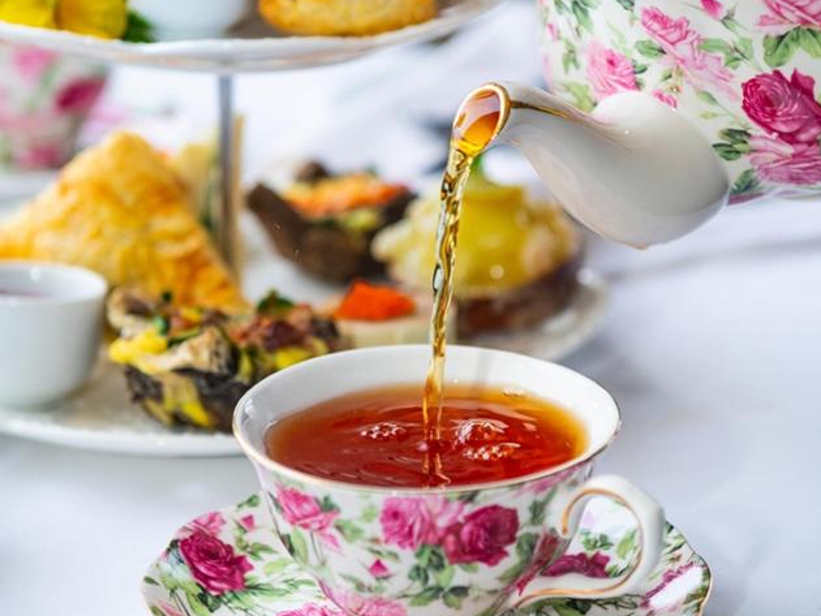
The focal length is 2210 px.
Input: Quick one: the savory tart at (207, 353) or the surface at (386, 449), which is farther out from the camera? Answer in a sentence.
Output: The savory tart at (207, 353) is farther.
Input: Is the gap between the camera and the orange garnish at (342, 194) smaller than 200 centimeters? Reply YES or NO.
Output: YES
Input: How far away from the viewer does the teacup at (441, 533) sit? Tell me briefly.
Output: Close to 54.8 centimeters.
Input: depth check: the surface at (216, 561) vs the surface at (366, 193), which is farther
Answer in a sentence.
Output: The surface at (366, 193) lies farther out.
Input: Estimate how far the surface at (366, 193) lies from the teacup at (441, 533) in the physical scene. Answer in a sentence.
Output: It comes to 34.2 centimeters.
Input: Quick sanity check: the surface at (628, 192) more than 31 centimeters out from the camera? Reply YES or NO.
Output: YES
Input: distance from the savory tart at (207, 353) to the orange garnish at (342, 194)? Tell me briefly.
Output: Approximately 19.8 centimeters.
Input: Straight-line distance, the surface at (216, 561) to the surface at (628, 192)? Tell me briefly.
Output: Estimated: 15.0 centimeters.
